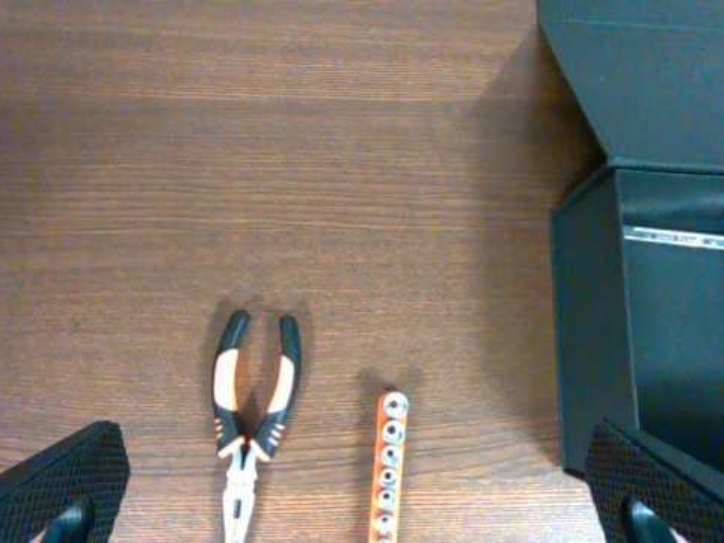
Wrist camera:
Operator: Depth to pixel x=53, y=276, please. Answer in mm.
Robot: Estimated at 335 mm.
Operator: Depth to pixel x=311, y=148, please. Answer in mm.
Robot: Estimated at 366 mm.
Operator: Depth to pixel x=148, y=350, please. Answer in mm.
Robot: Estimated at 327 mm.
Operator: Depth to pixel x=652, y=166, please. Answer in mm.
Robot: Estimated at 285 mm.
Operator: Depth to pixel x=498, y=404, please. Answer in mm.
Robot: Estimated at 329 mm.
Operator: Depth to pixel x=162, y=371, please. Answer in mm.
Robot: Estimated at 324 mm.
